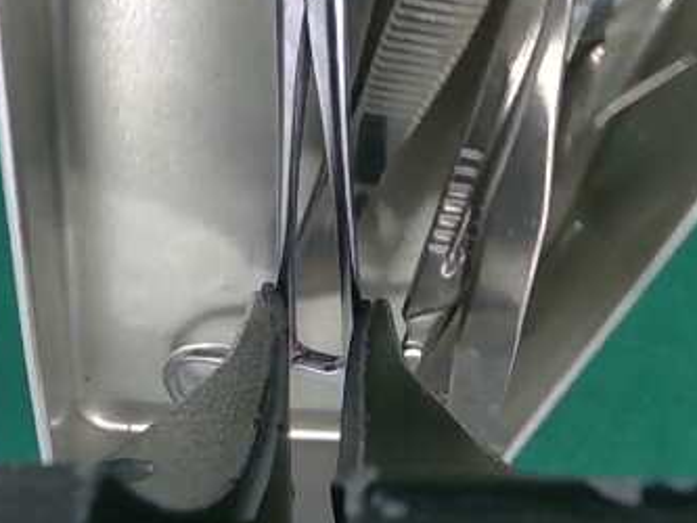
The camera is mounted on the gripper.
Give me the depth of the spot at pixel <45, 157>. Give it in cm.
13 centimetres

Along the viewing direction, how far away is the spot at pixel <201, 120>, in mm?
130 millimetres

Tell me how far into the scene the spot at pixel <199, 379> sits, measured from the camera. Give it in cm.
19 centimetres

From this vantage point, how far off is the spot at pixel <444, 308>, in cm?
14 centimetres

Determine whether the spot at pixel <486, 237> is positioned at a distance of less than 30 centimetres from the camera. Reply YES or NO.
YES

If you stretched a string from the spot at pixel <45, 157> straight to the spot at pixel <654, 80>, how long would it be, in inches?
4 inches

